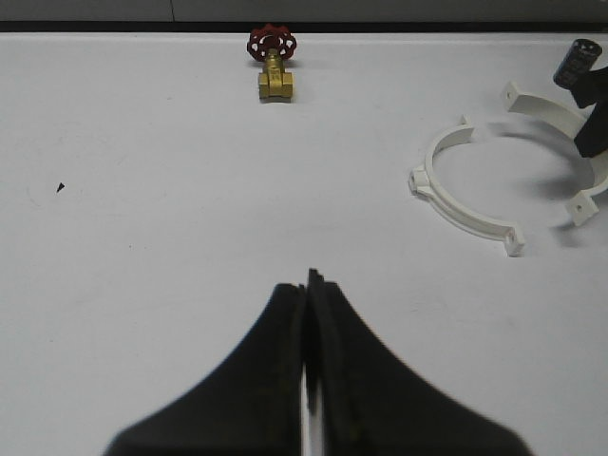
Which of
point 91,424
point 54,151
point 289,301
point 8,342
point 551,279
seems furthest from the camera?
point 54,151

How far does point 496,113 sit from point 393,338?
0.926ft

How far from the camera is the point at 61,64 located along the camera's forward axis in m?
0.494

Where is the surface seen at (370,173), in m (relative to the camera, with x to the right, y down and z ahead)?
(0.060, -0.031, 0.429)

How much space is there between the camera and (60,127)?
437mm

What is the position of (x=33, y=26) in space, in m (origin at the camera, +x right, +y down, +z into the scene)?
(-0.307, -0.205, 0.531)

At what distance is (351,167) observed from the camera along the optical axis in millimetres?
431

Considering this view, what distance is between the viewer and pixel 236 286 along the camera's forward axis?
13.76 inches

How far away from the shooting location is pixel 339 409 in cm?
6.7

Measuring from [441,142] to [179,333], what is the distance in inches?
11.22

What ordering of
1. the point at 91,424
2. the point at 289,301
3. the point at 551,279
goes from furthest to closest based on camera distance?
the point at 551,279 > the point at 91,424 > the point at 289,301

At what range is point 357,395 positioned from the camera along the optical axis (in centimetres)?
7.0

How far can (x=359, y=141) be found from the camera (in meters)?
0.454

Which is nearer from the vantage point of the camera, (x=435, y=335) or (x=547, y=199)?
(x=435, y=335)

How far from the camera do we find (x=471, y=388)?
1.030 feet

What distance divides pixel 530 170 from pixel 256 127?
0.864 feet

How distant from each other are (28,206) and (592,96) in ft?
1.505

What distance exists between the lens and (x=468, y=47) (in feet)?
1.833

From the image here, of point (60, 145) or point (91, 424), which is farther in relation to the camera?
point (60, 145)

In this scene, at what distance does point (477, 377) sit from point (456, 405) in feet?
0.924

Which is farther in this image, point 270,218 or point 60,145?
point 60,145

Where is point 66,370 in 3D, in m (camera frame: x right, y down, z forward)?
(-0.155, 0.106, 0.305)

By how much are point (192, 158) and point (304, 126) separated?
114 millimetres
